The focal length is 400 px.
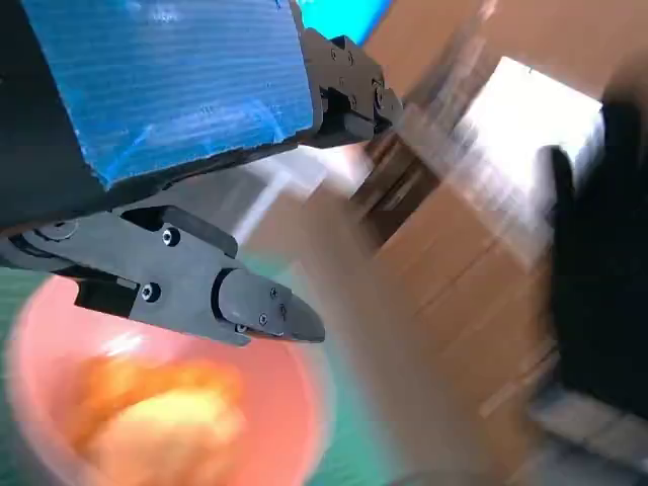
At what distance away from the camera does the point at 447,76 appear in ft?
9.41

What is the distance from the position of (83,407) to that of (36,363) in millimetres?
45

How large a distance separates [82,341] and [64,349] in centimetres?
1.8

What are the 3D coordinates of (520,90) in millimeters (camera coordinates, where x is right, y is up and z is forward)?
(1312, 1026, 2606)

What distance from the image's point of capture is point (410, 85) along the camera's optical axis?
9.812ft

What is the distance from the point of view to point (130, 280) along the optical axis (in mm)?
83

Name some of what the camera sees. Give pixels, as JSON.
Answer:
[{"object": "bread", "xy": [173, 415]}]

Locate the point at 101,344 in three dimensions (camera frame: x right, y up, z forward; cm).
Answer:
(-16.0, -7.2, 28.4)

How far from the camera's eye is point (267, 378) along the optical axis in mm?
324

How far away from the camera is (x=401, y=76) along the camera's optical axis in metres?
3.02

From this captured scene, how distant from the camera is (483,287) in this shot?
2.39 meters

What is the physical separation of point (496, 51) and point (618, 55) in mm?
704

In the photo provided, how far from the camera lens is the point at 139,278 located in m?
0.08

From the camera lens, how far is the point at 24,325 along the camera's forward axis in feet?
0.68
